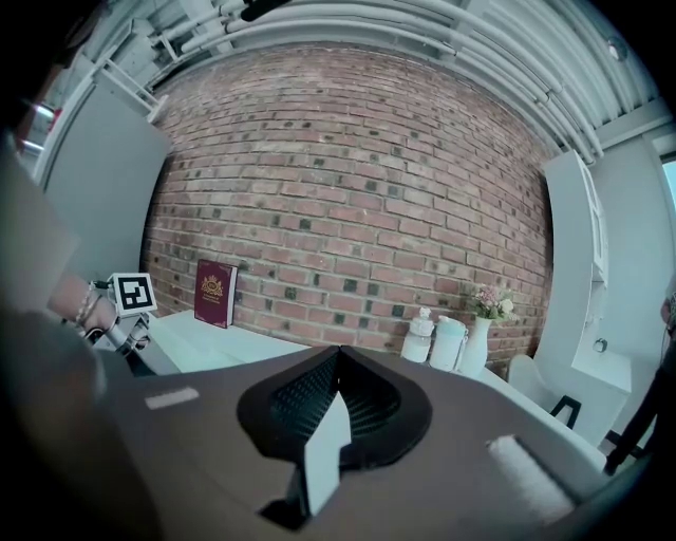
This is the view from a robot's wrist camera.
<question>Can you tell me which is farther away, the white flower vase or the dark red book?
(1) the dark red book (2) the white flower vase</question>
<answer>(1)</answer>
